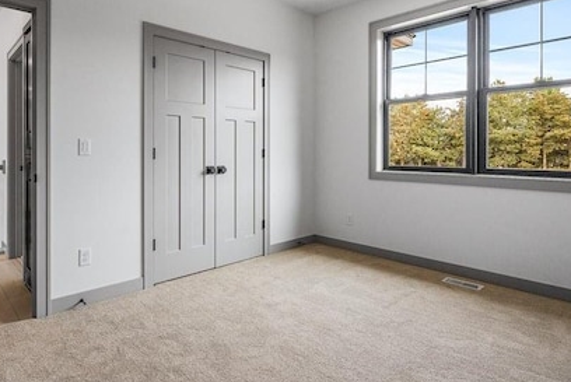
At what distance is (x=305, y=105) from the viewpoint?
466 cm

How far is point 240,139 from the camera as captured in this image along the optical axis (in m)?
3.98

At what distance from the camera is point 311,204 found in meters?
4.87

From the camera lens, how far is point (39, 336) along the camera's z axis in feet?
8.00

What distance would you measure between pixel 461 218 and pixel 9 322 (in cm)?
355

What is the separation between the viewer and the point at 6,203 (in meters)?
4.15

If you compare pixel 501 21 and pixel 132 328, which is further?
pixel 501 21

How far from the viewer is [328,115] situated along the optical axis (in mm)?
4614

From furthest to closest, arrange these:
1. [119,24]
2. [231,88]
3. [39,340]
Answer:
[231,88]
[119,24]
[39,340]

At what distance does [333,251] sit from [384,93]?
1779 millimetres

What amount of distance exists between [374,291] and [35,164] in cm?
261

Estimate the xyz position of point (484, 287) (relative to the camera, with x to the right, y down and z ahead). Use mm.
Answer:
(1609, 764, 3435)

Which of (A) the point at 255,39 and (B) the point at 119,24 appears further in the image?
(A) the point at 255,39

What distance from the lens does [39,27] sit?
99.7 inches

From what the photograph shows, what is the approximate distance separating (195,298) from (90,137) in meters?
1.41

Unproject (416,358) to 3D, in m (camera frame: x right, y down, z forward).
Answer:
(0.69, 0.88, 2.29)

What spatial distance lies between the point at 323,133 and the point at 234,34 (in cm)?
156

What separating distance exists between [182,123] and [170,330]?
1.72 m

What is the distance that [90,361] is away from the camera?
2178 mm

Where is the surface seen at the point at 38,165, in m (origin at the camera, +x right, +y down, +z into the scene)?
(-1.63, -0.17, 2.60)

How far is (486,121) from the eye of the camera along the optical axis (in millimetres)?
3553

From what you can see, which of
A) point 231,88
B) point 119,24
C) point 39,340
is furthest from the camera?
point 231,88

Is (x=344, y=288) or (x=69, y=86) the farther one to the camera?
(x=344, y=288)
